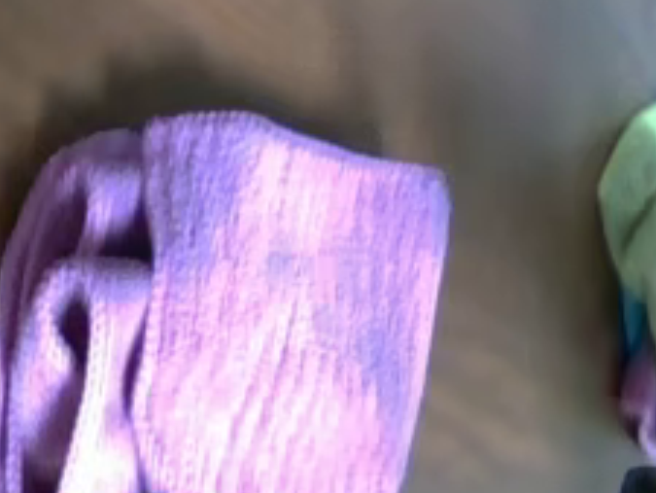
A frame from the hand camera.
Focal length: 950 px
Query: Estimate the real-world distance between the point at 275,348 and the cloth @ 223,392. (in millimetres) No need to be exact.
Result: 19 mm or so.
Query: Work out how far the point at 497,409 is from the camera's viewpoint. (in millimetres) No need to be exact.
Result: Somewhere near 438 mm.
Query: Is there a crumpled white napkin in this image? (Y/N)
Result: N.
